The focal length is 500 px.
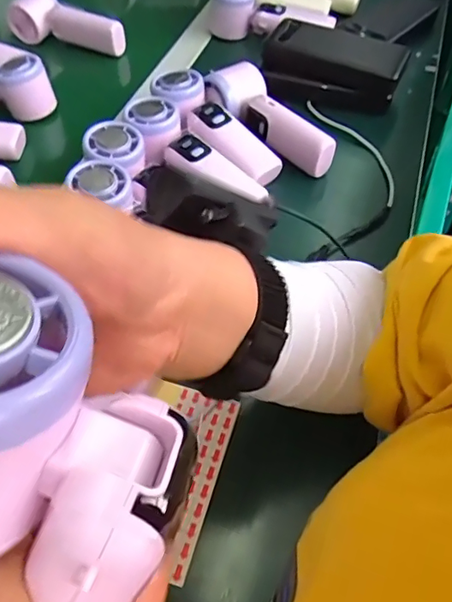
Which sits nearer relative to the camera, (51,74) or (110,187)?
(110,187)

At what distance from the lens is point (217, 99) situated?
0.517m

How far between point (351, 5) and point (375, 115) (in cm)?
23.8

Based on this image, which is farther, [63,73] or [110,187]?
[63,73]

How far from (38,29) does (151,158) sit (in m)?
0.360

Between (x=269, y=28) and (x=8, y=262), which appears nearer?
(x=8, y=262)

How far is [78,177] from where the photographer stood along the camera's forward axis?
1.385 ft

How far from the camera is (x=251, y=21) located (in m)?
0.670

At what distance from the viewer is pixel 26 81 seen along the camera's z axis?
1.773 ft

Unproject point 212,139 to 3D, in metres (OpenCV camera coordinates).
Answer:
(-0.013, -0.157, 0.483)

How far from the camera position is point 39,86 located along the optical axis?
0.557m

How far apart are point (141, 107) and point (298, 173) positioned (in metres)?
0.169

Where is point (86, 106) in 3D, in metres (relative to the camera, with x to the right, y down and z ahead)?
(-0.205, -0.286, 0.728)

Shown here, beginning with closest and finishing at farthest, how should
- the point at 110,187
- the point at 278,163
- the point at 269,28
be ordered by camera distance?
the point at 110,187
the point at 278,163
the point at 269,28

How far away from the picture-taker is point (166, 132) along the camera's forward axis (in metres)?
0.480

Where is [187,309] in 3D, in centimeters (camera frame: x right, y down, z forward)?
(-1.4, 0.3, 18.3)

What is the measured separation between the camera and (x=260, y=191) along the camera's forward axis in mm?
469

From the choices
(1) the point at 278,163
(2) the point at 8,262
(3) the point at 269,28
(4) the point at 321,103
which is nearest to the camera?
(2) the point at 8,262

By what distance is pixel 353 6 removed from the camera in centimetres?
68.6

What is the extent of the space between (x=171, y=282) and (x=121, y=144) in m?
0.334

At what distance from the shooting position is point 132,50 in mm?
939

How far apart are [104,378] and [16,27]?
2.263ft

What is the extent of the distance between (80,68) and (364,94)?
40.3cm
